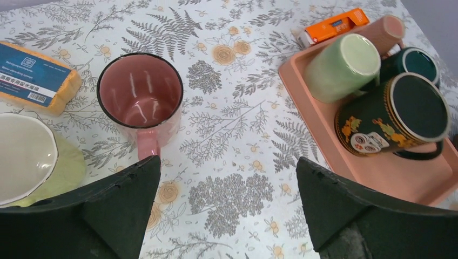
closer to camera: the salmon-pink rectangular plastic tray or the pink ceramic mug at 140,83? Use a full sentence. Looking at the salmon-pink rectangular plastic tray and the pink ceramic mug at 140,83, what sits nearer the lens is the pink ceramic mug.
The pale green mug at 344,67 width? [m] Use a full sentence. The true width of the pale green mug at 344,67 is 0.081 m.
